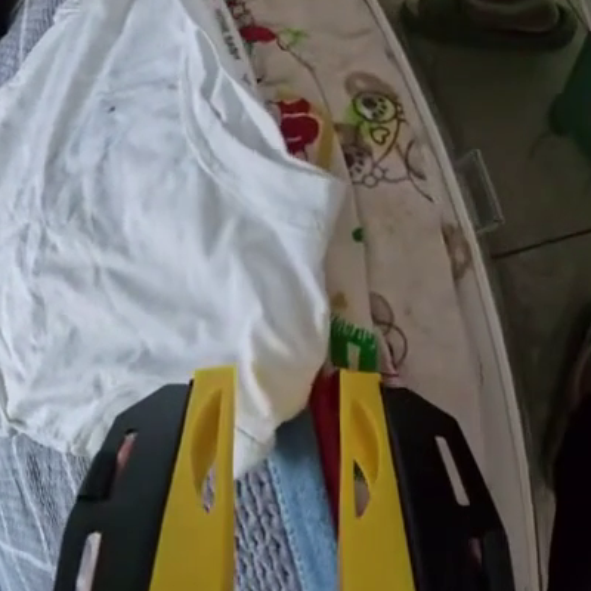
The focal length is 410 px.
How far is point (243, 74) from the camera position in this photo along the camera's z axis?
0.196 metres

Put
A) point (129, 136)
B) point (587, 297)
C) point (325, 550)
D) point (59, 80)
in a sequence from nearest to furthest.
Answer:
point (325, 550)
point (129, 136)
point (59, 80)
point (587, 297)

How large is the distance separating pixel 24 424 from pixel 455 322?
399mm

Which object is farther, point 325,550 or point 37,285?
point 37,285

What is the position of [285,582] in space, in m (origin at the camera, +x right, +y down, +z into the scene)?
(-0.005, 0.149, 0.182)

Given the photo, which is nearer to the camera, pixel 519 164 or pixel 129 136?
pixel 129 136

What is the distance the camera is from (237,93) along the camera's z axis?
196 mm

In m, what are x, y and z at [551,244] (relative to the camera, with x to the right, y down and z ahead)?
(0.354, -0.083, 0.518)

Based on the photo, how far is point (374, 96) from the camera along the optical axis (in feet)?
0.601

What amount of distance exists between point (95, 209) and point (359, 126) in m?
0.182

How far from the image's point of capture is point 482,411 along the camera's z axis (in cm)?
17.3

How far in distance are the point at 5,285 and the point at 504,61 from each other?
70.7 centimetres

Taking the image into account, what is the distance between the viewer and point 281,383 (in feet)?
0.536

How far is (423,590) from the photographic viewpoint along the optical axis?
0.187 feet

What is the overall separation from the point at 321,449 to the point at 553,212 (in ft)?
1.720

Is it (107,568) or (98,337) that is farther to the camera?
(98,337)

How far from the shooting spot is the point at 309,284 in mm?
174

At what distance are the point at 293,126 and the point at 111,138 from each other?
0.453 ft

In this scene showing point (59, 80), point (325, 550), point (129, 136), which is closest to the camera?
point (325, 550)

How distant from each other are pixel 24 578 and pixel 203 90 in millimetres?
643

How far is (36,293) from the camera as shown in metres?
0.320

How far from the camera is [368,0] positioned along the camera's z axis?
188mm

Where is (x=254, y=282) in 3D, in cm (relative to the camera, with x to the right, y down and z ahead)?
(-1.8, -0.6, 18.0)
